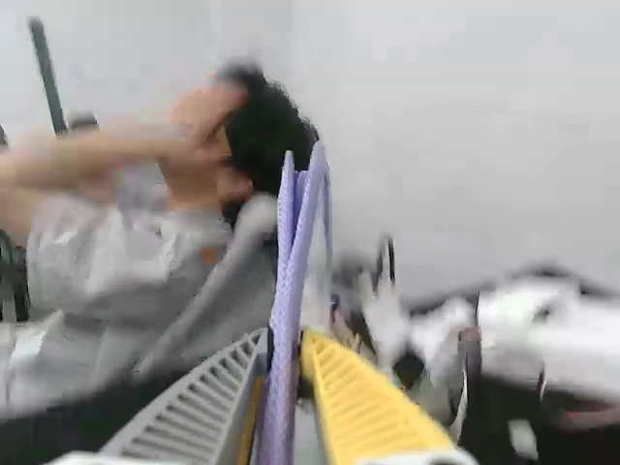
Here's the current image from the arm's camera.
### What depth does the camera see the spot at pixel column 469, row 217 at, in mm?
The spot at pixel column 469, row 217 sits about 926 millimeters away.

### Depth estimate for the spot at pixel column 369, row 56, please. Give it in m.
Roughly 1.031 meters from the viewpoint.

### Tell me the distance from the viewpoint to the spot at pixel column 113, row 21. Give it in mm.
Close to 1416 millimeters.

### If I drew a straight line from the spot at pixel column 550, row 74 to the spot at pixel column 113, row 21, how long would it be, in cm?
Best guess: 128.5 centimeters.

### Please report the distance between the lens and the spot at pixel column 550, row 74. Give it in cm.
Roughly 75.1 centimeters from the viewpoint.

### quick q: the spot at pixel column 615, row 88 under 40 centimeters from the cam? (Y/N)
N

